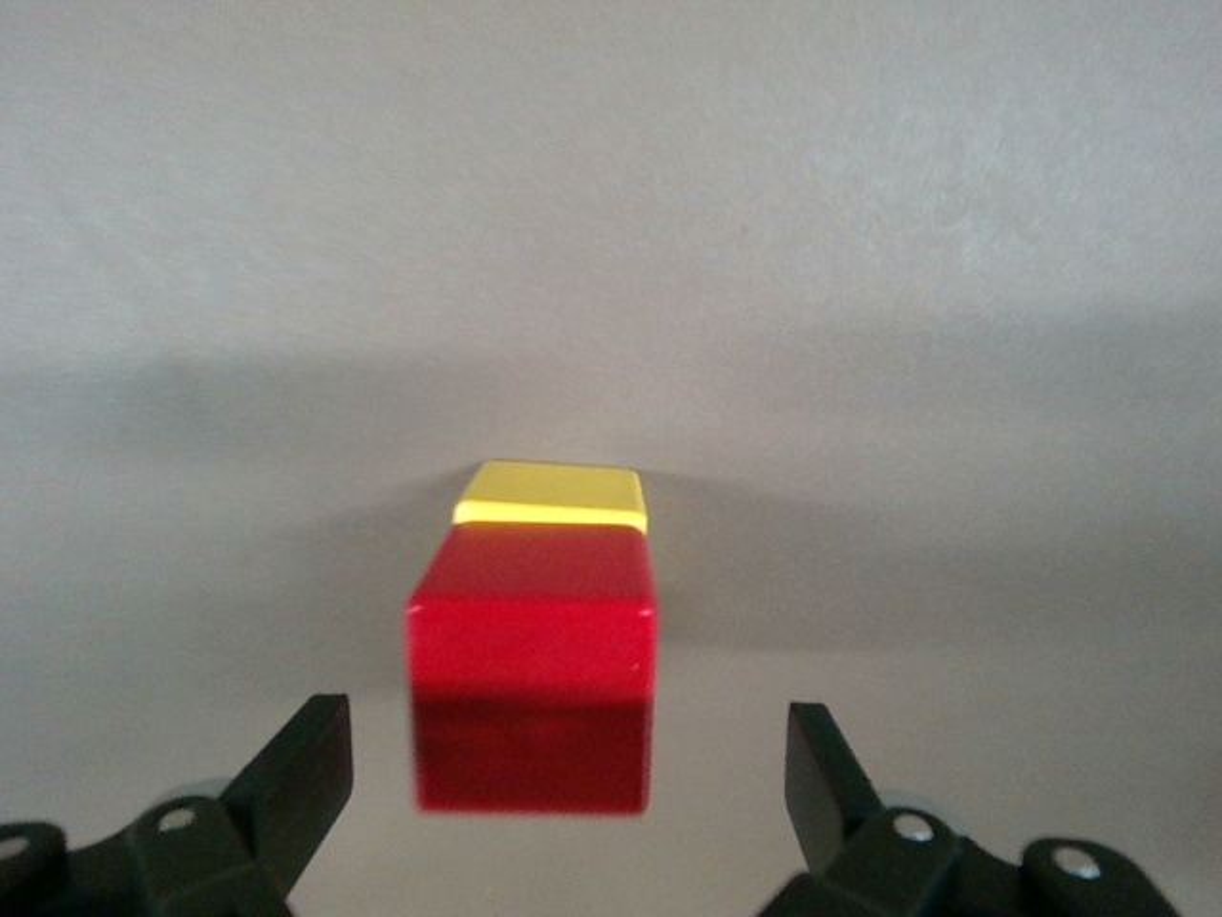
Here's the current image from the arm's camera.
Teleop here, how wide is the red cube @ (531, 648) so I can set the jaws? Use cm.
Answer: roughly 4.9 centimeters
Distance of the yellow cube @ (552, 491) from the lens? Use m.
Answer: The camera is 0.212 meters from the yellow cube @ (552, 491).
